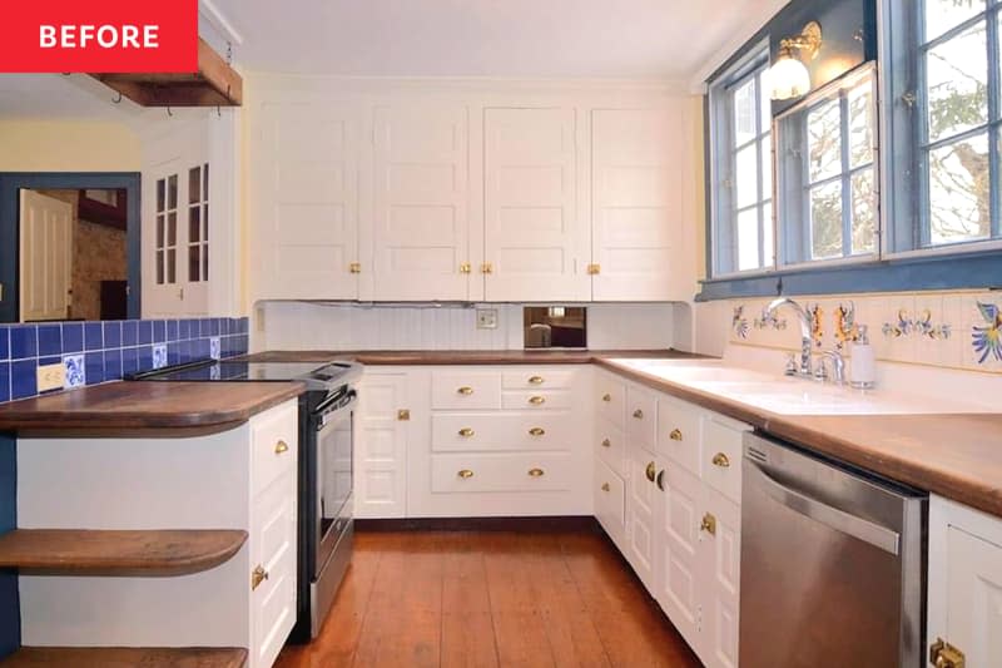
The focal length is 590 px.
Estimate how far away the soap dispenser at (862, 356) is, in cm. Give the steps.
Edge pixels: (862, 324), (862, 388)
Actual size ≈ 18.8 cm
Size in the image = 388 − 324 = 64 px
Distance from the camera = focal length × actual size ÷ size in the image = 590 × 18.8 ÷ 64 = 173.3 cm
